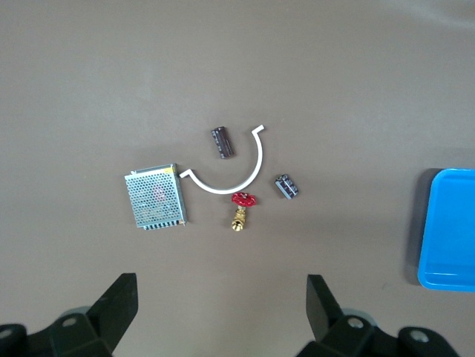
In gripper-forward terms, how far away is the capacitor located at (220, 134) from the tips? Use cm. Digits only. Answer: 42.9
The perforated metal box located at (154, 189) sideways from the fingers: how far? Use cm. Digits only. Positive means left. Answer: 16.4
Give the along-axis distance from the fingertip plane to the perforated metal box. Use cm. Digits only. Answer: 41.9
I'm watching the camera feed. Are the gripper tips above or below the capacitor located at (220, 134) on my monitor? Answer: below
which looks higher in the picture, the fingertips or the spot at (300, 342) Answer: the fingertips
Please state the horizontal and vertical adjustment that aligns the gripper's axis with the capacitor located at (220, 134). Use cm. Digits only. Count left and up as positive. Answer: [3.0, 12.1]
